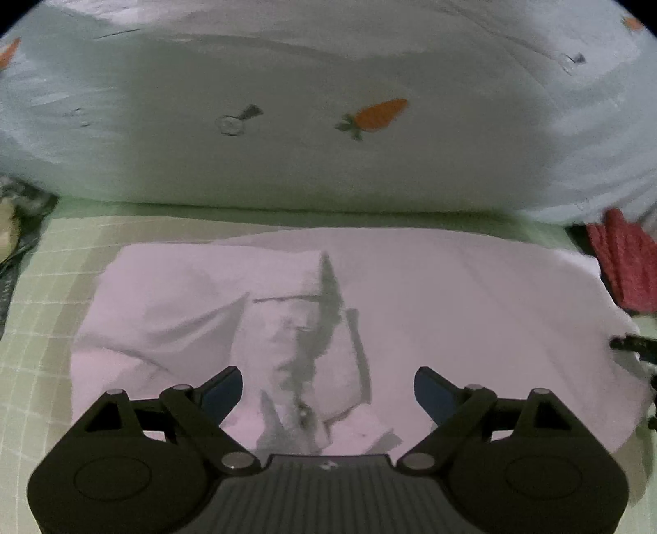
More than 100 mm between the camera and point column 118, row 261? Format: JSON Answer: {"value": true}
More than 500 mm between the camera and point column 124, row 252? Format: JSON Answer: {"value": false}
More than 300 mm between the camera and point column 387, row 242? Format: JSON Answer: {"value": true}
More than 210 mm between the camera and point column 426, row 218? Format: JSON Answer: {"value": true}
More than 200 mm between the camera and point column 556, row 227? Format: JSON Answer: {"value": true}
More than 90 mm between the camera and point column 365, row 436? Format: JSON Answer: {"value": true}
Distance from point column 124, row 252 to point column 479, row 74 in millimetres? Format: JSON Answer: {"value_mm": 390}
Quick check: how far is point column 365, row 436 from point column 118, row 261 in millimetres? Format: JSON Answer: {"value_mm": 250}
